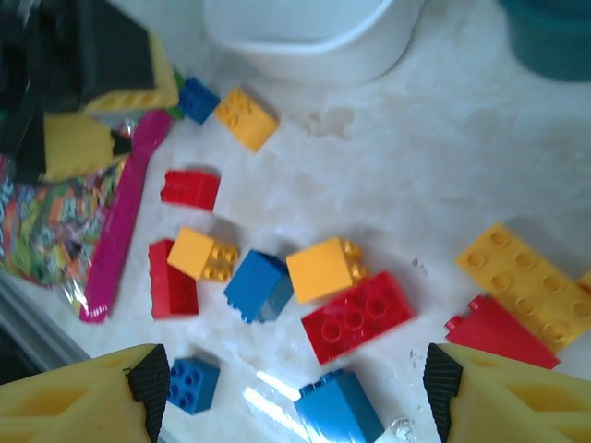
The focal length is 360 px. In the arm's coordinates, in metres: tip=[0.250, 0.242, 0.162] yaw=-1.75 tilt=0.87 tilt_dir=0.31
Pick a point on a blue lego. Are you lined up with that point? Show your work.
Blue lego: at (338, 405)
Where the gripper would land if lowered straight down: (416, 344)
Offset right in the picture: about -0.039 m
Offset up in the picture: about -0.031 m
Picture right, in the arm's axes = (cos(yaw), sin(yaw)) = (cos(-1.75), sin(-1.75)) = (-0.178, -0.984)
Picture up, in the arm's axes = (-sin(yaw), cos(yaw)) = (0.984, -0.178)
Move = offset right * picture right + offset up * picture up = -0.039 * (-0.178, -0.984) + (-0.031) * (0.984, -0.178) = (-0.024, 0.044) m
New position = tip + move = (0.250, 0.242) + (-0.024, 0.044) = (0.226, 0.286) m
Length of the move = sqrt((-0.024)^2 + 0.044^2) = 0.050 m
Lined up (within 0.02 m)? 0.050 >= 0.02, so no
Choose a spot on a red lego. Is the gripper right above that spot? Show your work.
Red lego: at (355, 317)
Where the gripper would land if lowered straight down: (416, 344)
Offset right in the picture: about -0.030 m
Offset up in the picture: about 0.016 m
Picture right, in the arm's axes = (cos(yaw), sin(yaw)) = (cos(-1.75), sin(-1.75)) = (-0.178, -0.984)
Picture up, in the arm's axes = (-sin(yaw), cos(yaw)) = (0.984, -0.178)
Move = offset right * picture right + offset up * picture up = -0.030 * (-0.178, -0.984) + 0.016 * (0.984, -0.178) = (0.021, 0.027) m
New position = tip + move = (0.250, 0.242) + (0.021, 0.027) = (0.271, 0.269) m
Length of the move = sqrt(0.021^2 + 0.027^2) = 0.034 m
Lined up (within 0.02 m)? 0.034 >= 0.02, so no
